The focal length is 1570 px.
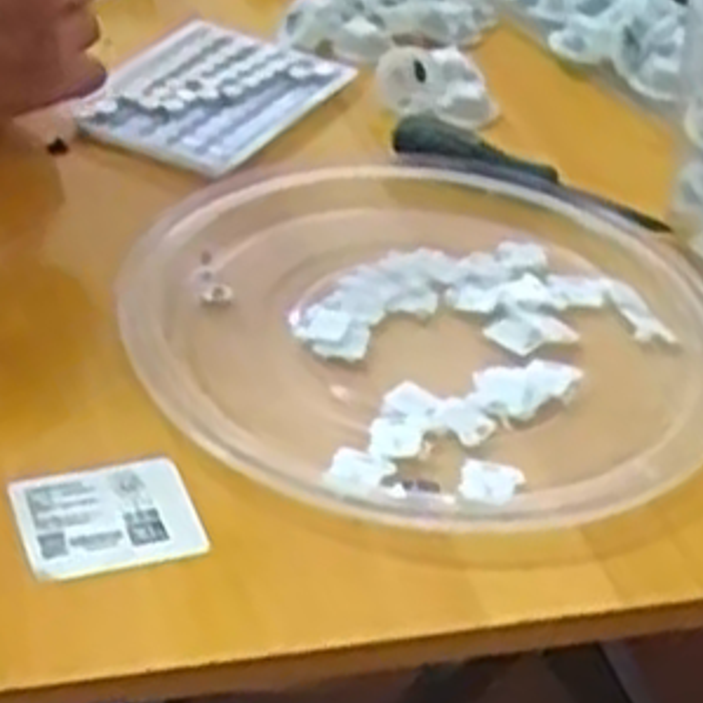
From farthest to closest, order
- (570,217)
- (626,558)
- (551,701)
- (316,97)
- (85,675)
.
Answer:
(551,701)
(316,97)
(570,217)
(626,558)
(85,675)

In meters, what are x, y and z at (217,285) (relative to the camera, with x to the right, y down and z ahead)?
(-0.054, -0.027, 0.631)

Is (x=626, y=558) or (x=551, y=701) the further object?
(x=551, y=701)

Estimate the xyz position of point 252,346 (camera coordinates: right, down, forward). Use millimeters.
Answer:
(-39, -2, 625)

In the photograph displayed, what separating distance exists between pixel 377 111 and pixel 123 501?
1.052 feet

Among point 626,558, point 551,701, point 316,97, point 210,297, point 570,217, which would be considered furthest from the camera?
point 551,701

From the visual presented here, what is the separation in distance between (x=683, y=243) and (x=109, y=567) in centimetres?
30.9

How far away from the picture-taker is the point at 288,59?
2.668 ft

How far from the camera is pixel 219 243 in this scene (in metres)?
0.66

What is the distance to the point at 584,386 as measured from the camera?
2.003 ft

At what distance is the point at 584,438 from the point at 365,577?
0.12 metres

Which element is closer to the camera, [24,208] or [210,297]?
[210,297]

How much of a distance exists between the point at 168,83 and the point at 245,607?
34.9cm

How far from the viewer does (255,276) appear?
2.131ft

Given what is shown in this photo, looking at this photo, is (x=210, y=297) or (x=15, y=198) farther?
(x=15, y=198)

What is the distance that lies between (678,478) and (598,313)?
0.10 m

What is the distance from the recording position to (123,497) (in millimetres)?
534

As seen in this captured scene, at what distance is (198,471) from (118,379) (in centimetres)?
5.3

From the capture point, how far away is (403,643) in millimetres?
495

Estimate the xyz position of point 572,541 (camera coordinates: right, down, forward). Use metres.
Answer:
(0.075, 0.065, 0.541)

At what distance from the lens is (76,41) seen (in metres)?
0.64

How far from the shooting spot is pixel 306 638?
0.49 m

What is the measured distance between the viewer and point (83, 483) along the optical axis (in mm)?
536
